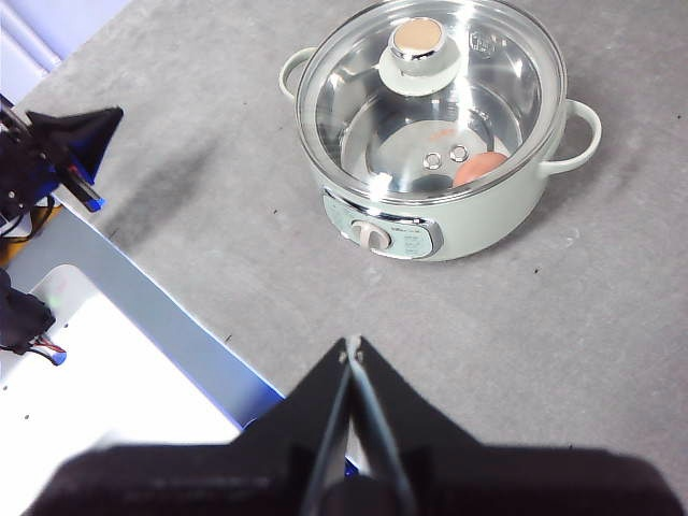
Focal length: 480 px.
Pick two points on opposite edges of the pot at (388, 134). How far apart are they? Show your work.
Real span ≈ 23.4 cm
Edges: (321, 188), (559, 51)
Apparent span = √((559 − 321)² + (188 − 51)²) = 275 px
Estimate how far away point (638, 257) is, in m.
0.47
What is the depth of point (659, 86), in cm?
54.5
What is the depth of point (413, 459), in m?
0.07
